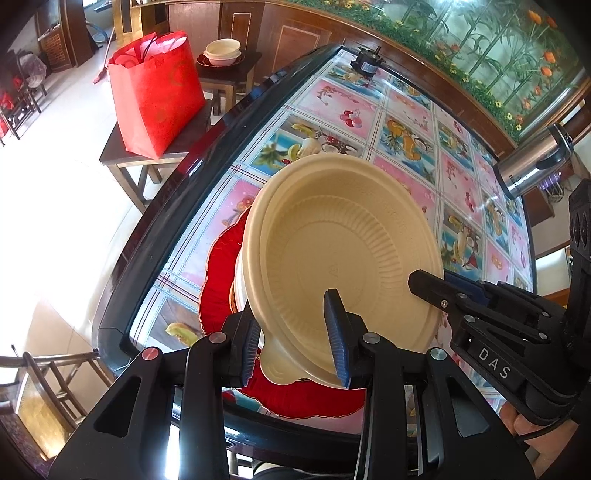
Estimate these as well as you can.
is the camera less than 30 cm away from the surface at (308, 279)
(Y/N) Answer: Y
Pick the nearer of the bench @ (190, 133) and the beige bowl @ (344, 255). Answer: beige bowl
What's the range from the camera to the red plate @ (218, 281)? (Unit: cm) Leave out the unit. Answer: 16.1
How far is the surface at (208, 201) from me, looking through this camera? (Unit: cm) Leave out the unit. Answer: 22.7
